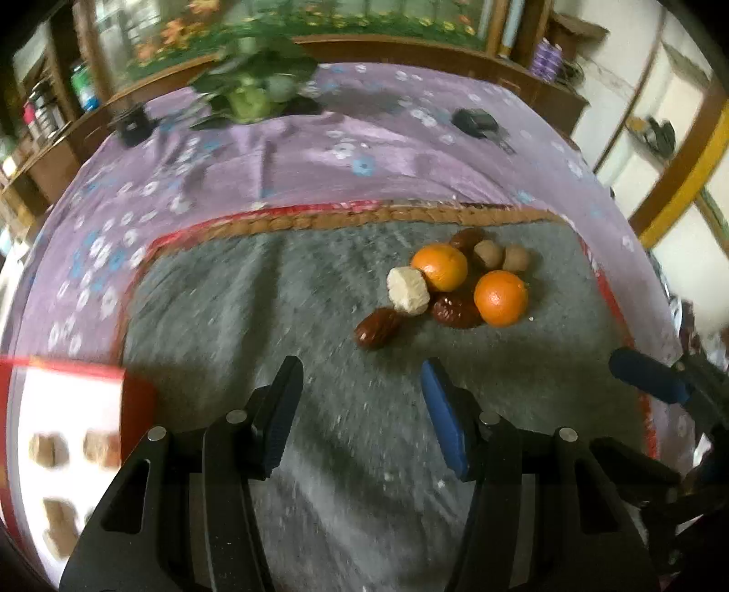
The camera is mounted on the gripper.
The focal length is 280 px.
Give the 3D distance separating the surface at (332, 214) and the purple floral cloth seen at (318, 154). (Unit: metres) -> 0.092
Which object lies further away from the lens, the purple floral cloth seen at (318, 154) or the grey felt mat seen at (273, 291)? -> purple floral cloth
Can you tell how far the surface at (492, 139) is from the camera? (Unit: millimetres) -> 293
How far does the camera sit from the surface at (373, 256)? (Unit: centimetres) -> 18.0
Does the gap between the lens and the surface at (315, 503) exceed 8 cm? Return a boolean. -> True
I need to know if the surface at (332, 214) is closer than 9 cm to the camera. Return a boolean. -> False
